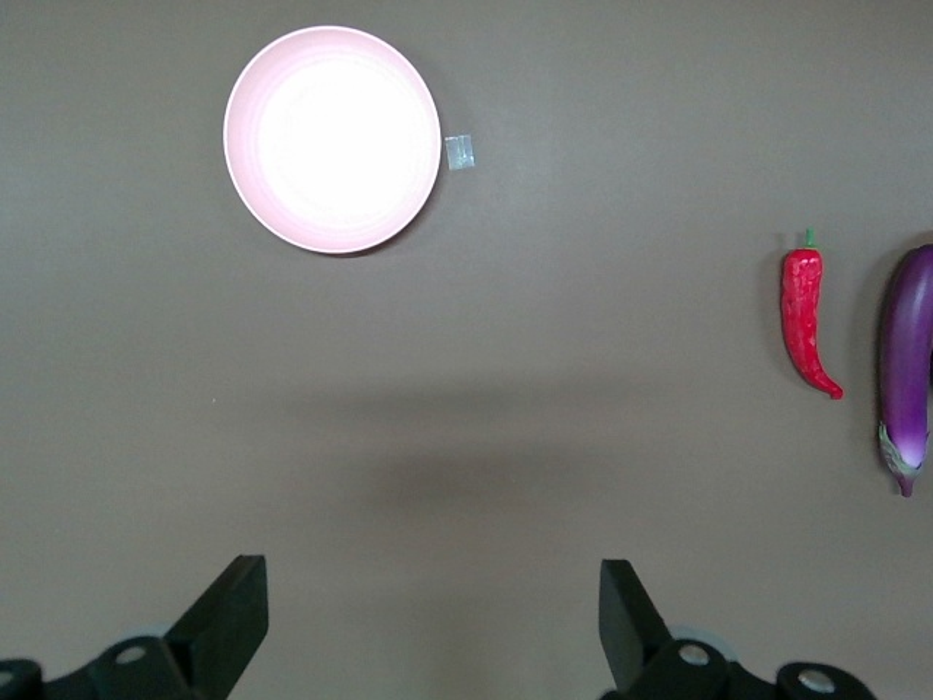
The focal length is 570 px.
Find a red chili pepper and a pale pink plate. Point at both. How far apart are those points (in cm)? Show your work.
Red chili pepper: at (805, 261), depth ≈ 53.0 cm
Pale pink plate: at (331, 130), depth ≈ 52.6 cm
Difference in the image plane ≈ 46.3 cm
Depth difference = 53.0 - 52.6 = 0.4 cm
Distance = √(difference in the image plane² + depth difference²) = √(46.3² + 0.4²) = 46.3 cm
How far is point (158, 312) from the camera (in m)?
0.56
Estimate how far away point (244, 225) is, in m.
0.55
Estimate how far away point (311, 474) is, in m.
0.59
